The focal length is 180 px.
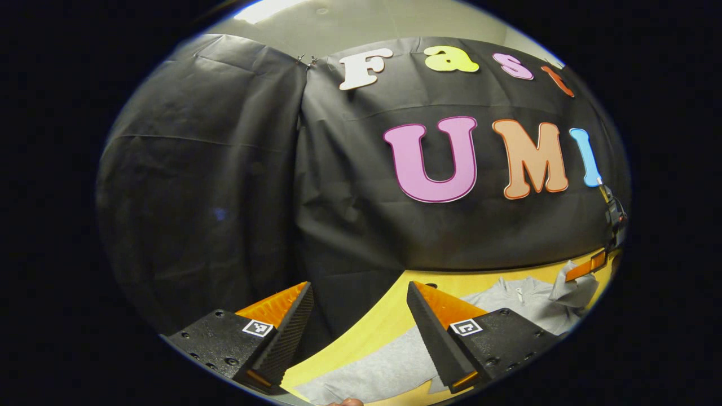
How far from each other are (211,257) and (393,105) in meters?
0.81

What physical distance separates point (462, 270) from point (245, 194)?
2.617ft

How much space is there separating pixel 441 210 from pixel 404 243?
19.8 cm

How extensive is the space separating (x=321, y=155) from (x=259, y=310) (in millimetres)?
656

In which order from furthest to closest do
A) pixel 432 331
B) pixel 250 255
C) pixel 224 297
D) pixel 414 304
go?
pixel 250 255 > pixel 224 297 > pixel 414 304 > pixel 432 331

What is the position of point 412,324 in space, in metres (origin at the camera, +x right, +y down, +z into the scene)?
(0.126, 0.336, 0.344)

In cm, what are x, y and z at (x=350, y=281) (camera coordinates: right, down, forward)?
(-4.3, 35.0, 67.0)

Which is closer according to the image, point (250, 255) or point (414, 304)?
point (414, 304)

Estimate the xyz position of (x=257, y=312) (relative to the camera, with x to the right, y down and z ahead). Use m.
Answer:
(-0.065, 0.076, 0.080)

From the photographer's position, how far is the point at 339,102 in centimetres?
65.2

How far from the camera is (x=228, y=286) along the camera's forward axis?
13.87 inches

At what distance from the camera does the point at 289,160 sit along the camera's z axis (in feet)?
2.04

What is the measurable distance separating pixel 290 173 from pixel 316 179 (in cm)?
10.2

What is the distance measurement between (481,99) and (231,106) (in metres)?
0.84

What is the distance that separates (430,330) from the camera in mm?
75

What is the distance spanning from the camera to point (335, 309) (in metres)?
0.68

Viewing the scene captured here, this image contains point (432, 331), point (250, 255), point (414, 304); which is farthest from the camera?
point (250, 255)

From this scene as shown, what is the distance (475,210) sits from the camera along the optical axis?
0.51m

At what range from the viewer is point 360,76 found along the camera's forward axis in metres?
0.61

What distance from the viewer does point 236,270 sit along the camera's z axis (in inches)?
15.32

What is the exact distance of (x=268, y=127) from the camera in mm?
513

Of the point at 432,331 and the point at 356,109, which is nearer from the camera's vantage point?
the point at 432,331

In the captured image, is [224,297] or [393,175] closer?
[224,297]
